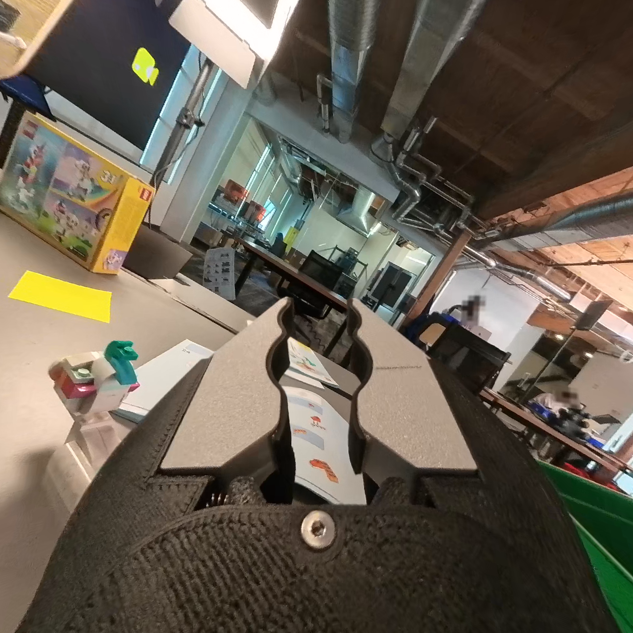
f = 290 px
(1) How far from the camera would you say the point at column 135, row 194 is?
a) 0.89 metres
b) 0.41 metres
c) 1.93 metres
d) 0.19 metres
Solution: b)
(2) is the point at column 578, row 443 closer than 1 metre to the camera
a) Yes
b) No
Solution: b)
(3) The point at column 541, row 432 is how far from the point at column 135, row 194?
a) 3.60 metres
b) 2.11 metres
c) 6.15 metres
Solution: a)
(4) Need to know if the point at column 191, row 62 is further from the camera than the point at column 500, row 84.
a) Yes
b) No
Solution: a)
